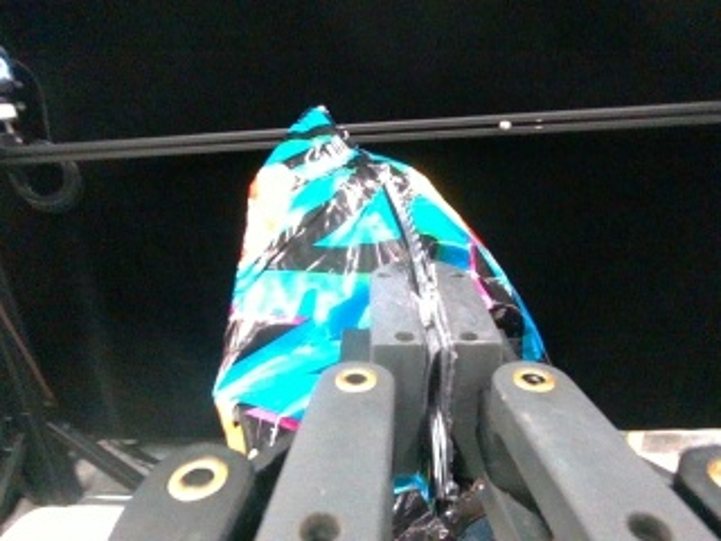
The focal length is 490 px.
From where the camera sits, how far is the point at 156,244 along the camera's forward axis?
131.1 cm

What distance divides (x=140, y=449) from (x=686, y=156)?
1706mm

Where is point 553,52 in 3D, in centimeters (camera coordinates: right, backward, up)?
(42.8, -106.8, 48.3)

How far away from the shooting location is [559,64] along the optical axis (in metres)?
1.076

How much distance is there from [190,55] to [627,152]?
1.041 metres

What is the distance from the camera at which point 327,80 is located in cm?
112.6

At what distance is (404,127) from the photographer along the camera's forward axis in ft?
3.608

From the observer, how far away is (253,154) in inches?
47.08

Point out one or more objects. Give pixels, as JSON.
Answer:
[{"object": "shiny chip bag", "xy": [343, 271]}]

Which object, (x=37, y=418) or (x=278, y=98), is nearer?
(x=278, y=98)

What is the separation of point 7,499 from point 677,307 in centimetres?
180.6

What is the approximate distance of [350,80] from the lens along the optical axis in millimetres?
1122

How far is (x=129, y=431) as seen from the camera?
1.534 meters

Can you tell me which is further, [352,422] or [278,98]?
[278,98]

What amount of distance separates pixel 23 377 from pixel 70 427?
0.640ft

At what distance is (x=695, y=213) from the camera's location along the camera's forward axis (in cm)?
115.6

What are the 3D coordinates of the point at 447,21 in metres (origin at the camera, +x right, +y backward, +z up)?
(0.191, -1.062, 0.548)

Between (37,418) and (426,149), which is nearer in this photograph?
(426,149)
